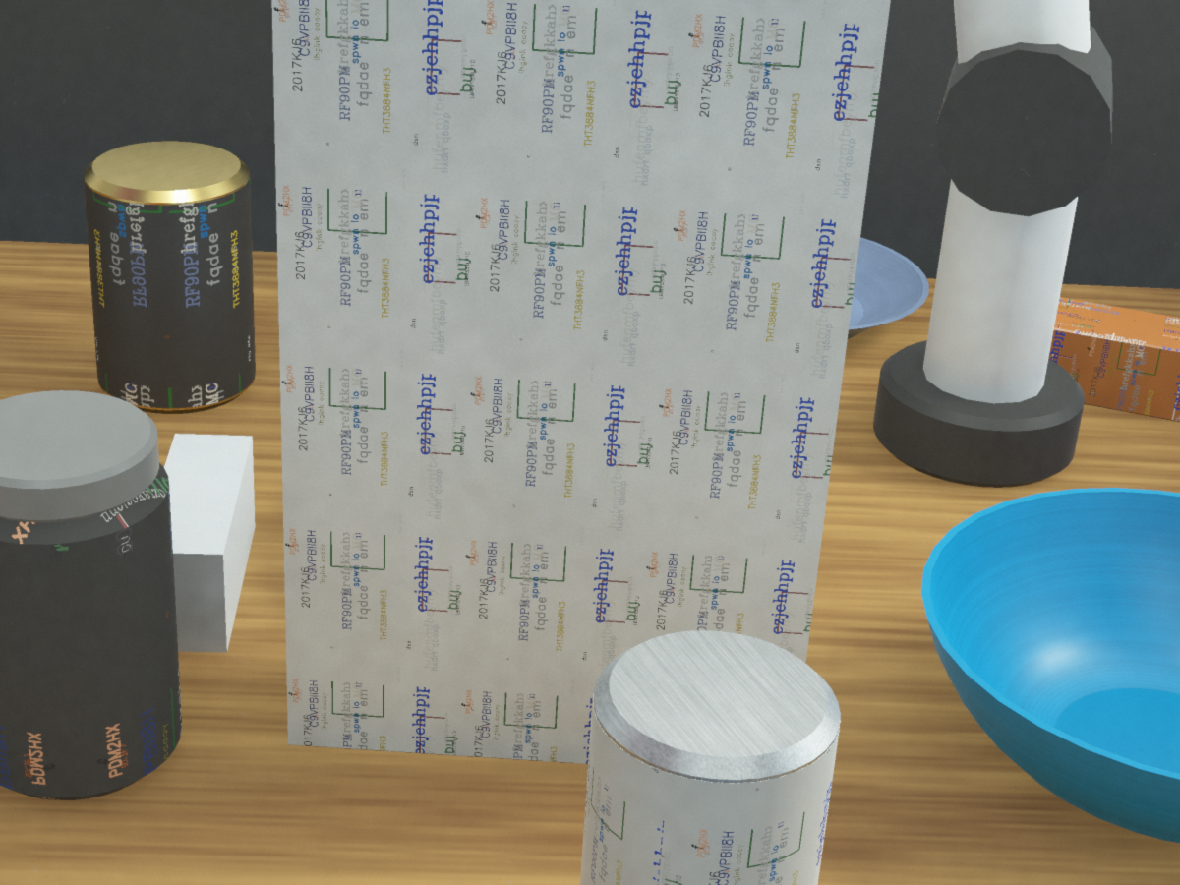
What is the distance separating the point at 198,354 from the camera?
88.7 centimetres

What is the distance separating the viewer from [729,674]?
20.56 inches

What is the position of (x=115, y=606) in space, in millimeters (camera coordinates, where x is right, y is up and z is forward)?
(-151, -52, 617)

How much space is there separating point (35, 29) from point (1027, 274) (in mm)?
606

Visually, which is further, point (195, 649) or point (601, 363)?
point (195, 649)

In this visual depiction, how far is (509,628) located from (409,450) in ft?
0.24

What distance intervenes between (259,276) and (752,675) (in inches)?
23.32

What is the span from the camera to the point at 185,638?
28.68 inches

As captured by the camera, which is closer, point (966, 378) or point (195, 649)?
point (195, 649)

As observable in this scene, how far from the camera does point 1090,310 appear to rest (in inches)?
38.38

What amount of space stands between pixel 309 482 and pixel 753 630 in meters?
0.16

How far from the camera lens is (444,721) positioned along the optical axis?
67.6cm

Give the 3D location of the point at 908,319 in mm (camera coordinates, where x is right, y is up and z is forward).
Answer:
(172, 67, 1047)

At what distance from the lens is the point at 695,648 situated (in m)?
0.53

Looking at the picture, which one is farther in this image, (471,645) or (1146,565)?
(1146,565)

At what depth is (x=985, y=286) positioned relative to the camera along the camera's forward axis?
856 mm

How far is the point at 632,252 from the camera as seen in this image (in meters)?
0.59

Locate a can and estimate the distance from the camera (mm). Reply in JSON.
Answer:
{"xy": [171, 275], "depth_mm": 866}
